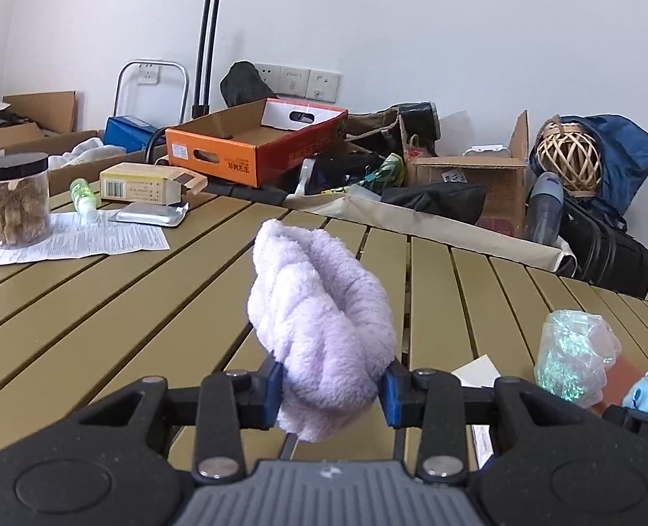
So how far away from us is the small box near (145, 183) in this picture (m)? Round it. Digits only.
0.48

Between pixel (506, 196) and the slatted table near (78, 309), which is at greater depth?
pixel (506, 196)

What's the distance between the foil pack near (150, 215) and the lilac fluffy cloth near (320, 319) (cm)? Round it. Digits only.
39

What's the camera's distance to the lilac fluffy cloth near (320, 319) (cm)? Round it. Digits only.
12

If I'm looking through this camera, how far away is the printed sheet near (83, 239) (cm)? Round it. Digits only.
36

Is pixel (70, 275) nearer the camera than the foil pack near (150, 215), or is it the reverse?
pixel (70, 275)

